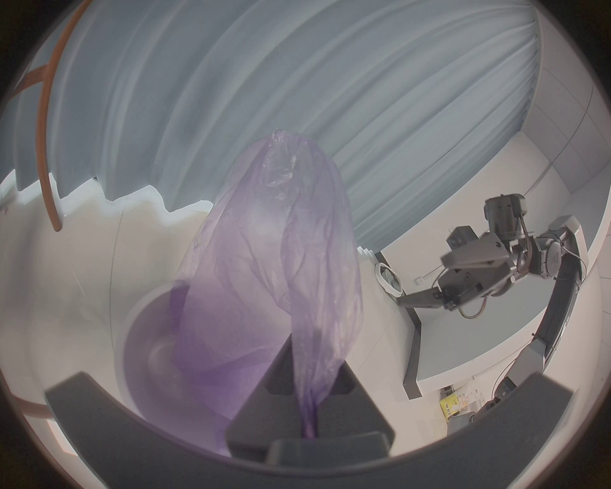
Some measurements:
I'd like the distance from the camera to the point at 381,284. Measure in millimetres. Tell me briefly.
1492 mm.
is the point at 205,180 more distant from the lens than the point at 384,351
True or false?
False.
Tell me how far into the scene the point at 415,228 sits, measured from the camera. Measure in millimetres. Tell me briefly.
It's roughly 1704 mm from the lens.
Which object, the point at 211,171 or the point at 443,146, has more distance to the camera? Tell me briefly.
The point at 443,146 is farther.
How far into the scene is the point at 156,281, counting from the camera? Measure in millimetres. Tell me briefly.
The depth is 325 mm.
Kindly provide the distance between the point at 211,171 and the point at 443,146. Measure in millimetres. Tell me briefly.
About 1171 mm apart.
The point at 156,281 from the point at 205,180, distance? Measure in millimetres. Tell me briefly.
It's about 336 mm.
